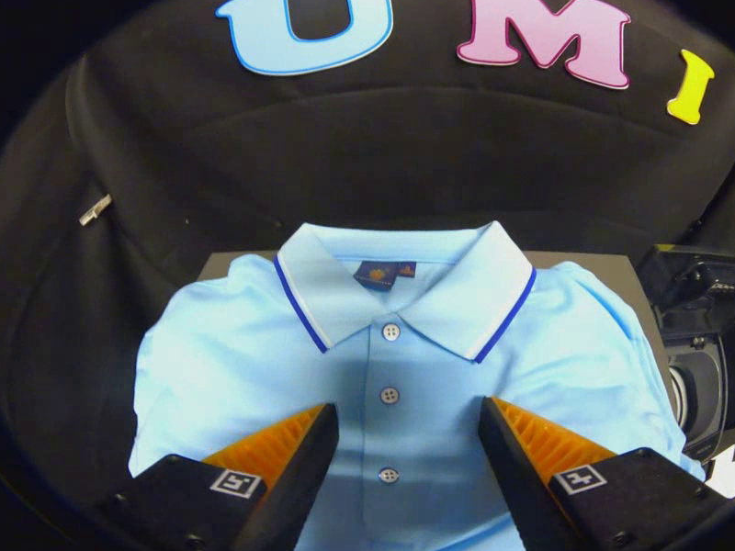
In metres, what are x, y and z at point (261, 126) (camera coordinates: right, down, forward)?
(-0.228, -0.349, 0.519)

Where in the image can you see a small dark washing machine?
[703, 336]

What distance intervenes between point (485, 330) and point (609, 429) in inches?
3.75

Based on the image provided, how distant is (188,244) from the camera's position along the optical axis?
785 millimetres

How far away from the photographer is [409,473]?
0.363 feet

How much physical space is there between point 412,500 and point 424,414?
2.03 inches

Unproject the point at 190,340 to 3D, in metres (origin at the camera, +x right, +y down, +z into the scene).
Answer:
(-0.120, 0.046, 0.173)

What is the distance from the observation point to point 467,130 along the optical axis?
51.6cm

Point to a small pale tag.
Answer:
(96, 210)

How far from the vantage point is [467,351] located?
14.4cm

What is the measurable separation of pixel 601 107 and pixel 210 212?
98.1cm

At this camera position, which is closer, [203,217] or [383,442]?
[383,442]

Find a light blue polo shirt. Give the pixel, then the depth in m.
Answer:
(404, 373), 0.145 m

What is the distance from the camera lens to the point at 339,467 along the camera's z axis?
117 mm

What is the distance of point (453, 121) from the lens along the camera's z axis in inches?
19.83

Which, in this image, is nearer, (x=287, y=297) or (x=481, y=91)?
(x=287, y=297)

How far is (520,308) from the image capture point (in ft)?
0.515

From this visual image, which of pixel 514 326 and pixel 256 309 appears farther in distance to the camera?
pixel 256 309

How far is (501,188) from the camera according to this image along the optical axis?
2.037 ft

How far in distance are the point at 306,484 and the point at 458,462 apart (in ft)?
0.238
